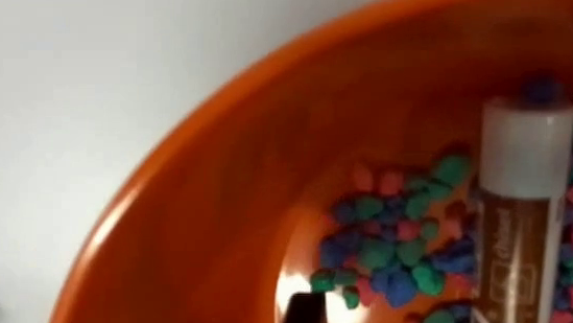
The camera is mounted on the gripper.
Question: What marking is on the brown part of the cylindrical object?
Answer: White lettering and a small logo

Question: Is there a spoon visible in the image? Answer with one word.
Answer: No

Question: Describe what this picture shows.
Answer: A round orange container on a white surface holds many small colorful pebble-like pieces and a brown and white tube that looks like a marker or glue stick.

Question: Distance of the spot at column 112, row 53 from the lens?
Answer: Approx. 17.3 cm.

